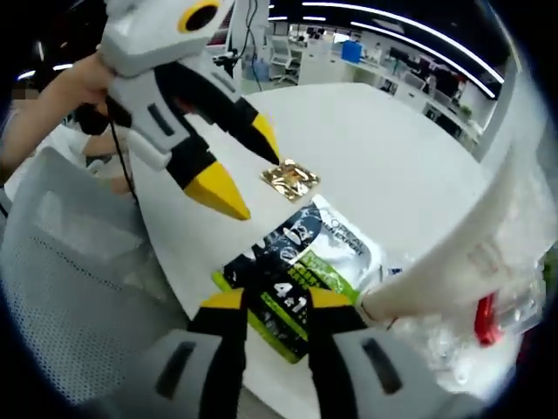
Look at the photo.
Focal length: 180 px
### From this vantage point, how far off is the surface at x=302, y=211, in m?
roughly 0.218 m

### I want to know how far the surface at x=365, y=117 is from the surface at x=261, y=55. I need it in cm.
roughly 321.5 cm

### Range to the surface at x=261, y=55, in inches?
roughly 95.3 in

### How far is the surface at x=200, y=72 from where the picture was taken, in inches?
roughly 4.1 in

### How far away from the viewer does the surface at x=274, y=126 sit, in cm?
roughly 34.3 cm

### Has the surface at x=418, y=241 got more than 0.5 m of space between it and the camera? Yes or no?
no

